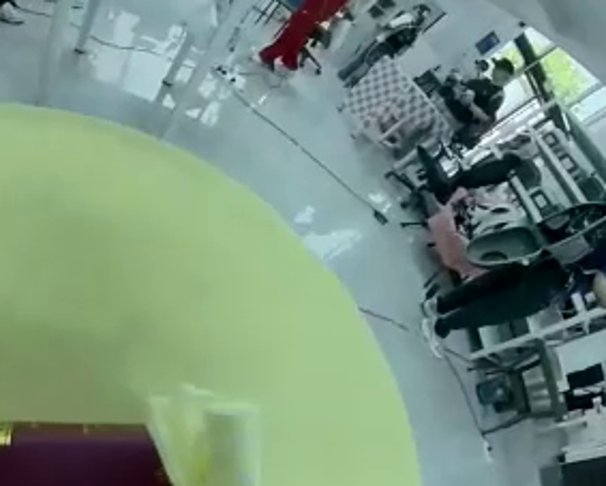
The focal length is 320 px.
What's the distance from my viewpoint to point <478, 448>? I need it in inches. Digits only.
78.6

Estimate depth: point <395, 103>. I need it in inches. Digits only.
117.0

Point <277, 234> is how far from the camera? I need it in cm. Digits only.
29.0

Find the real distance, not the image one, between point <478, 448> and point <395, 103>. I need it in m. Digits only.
2.843

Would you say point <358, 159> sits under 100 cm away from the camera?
nope

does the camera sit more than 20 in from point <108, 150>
nope

